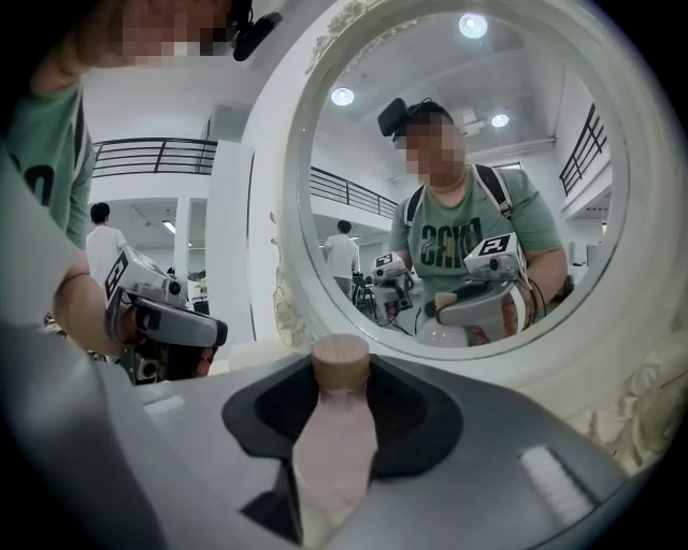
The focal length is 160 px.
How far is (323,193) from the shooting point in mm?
3442

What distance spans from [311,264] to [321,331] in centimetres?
12.4

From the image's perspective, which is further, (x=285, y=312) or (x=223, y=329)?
(x=285, y=312)

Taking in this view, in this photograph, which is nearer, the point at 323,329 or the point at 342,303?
the point at 323,329

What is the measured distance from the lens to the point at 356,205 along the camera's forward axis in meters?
4.152

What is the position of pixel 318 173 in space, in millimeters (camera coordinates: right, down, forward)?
(-568, -2244, 3244)

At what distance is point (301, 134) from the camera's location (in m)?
0.290

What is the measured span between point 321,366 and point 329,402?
0.027 meters

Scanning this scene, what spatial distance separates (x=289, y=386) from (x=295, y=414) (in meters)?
0.019

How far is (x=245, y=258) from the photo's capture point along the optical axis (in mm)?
871

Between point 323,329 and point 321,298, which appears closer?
point 323,329

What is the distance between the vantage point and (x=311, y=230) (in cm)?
31.1

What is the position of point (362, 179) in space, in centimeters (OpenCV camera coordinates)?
(50.5, -260.0, 407.7)

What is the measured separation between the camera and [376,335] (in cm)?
19.5

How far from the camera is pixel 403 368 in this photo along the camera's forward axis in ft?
0.243

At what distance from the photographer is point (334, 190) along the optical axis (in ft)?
11.884

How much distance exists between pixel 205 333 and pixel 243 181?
42.39 inches

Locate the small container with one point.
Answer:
[333,440]
